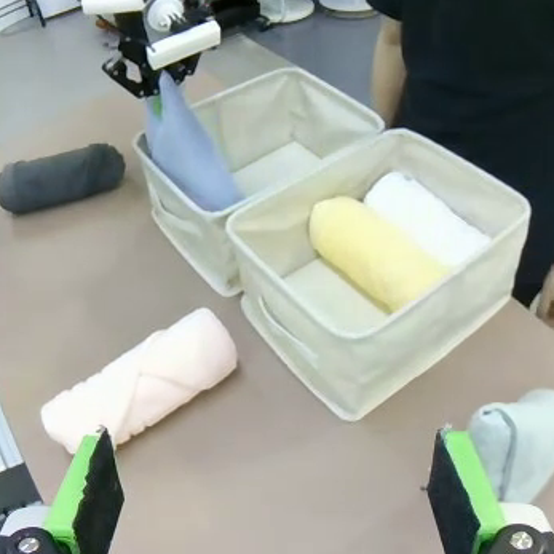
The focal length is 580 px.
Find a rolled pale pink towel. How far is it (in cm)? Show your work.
Location: (141, 375)
Opposite edges: (54, 442), (227, 332)
Size in pixels = √((227 - 54)² + (442 - 332)²) = 205 px
Actual size ≈ 21.8 cm
Depth = focal length · actual size / size in pixels = 580 · 21.8 / 205 = 61.7 cm
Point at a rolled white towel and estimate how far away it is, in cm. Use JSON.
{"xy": [430, 217], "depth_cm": 68.2}
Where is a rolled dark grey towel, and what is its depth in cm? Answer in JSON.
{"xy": [59, 178], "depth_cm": 85.4}
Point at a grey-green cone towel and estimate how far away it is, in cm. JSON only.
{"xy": [522, 435], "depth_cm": 38.9}
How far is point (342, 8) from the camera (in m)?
3.107
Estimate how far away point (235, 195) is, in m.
0.749
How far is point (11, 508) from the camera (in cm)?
70.8
